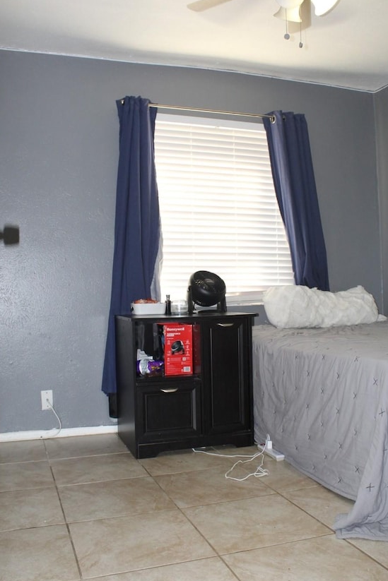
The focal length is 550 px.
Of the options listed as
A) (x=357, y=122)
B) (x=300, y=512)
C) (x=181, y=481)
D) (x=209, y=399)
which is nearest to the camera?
(x=300, y=512)

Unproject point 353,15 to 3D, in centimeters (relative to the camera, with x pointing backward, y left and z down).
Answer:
(-327, -97, -168)

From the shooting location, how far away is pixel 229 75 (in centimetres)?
410

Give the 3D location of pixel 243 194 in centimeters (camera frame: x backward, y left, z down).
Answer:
(-410, -37, -73)

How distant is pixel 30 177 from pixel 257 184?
1654 mm

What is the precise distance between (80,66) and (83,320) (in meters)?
1.75

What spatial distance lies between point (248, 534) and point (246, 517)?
149 millimetres

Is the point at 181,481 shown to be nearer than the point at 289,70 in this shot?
Yes

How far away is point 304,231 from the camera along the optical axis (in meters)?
4.07

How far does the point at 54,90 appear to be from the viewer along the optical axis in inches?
144

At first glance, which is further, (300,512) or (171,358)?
(171,358)

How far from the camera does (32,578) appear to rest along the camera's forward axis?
1.80m

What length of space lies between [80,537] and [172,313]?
1580mm

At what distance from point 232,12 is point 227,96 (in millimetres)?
909

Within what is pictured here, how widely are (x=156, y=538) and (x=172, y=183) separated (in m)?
2.51

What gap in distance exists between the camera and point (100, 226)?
147 inches

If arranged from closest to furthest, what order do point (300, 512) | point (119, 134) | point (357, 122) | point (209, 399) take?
point (300, 512)
point (209, 399)
point (119, 134)
point (357, 122)

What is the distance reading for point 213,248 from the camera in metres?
4.00

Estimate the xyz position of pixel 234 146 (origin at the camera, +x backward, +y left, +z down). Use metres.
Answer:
(-4.08, -0.30, -1.08)

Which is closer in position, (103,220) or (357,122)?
(103,220)

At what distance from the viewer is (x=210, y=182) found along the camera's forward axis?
13.1ft

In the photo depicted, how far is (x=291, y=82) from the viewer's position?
4.29 m

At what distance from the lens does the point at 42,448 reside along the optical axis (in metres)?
3.34
